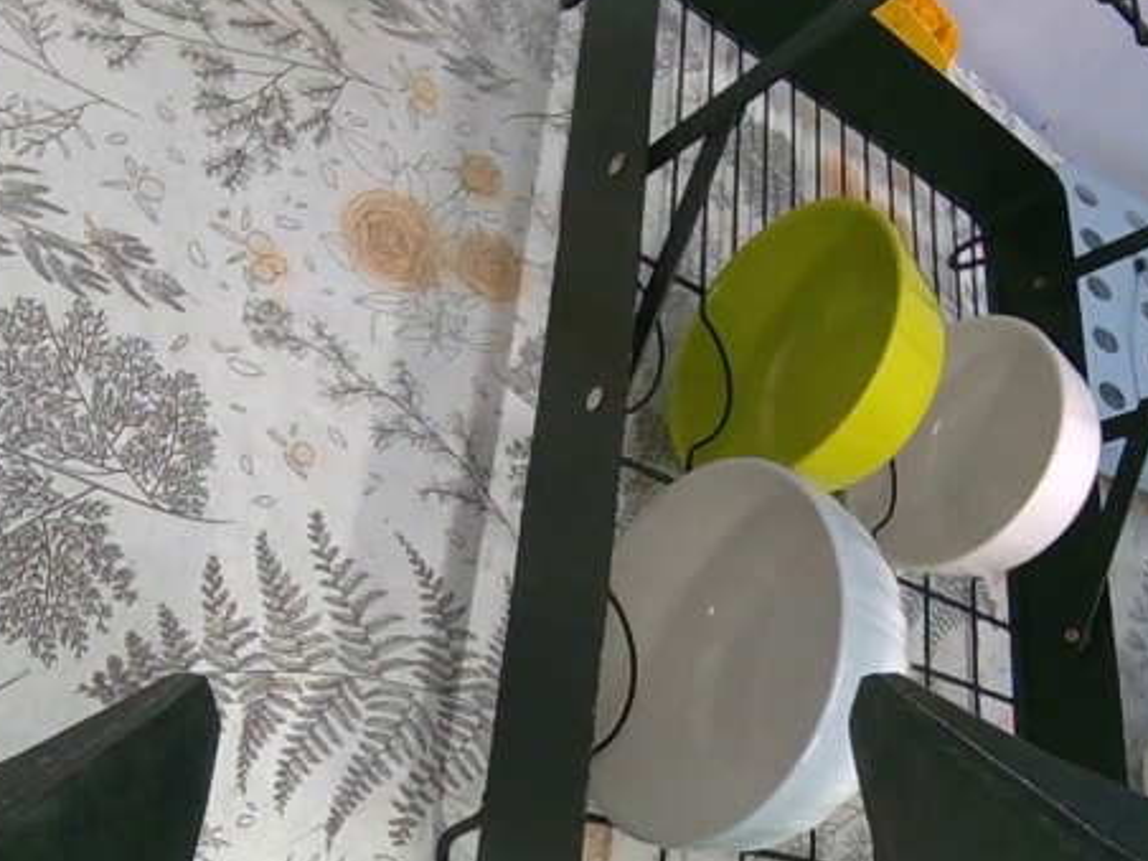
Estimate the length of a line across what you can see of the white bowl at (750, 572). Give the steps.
Actual span ≈ 10.9 cm
Opposite edges: (736, 846), (774, 467)
Apparent span = √((774 − 736)² + (846 − 467)²) = 381 px
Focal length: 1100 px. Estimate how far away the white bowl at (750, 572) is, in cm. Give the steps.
Depth = focal length × actual span ÷ apparent span = 1100 × 10.9 ÷ 381 = 31.5 cm
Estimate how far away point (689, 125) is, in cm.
35.7
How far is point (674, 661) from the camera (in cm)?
37.0
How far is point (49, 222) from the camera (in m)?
0.317
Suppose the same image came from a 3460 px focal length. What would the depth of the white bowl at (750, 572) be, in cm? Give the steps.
Depth = focal length × actual span ÷ apparent span = 3460 × 10.9 ÷ 381 = 99.0 cm
